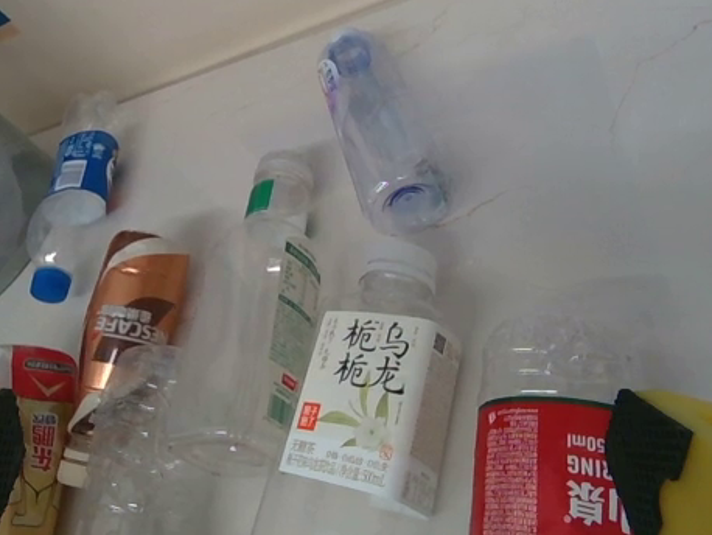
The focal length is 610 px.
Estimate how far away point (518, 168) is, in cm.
35.9
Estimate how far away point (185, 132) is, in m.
0.59
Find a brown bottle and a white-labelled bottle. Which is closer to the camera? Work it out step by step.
Brown bottle: pixel (136, 299), depth ≈ 41.5 cm
White-labelled bottle: pixel (246, 341), depth ≈ 31.4 cm
Depths: 31.4 < 41.5
Closer: white-labelled bottle
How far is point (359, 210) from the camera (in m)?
0.41
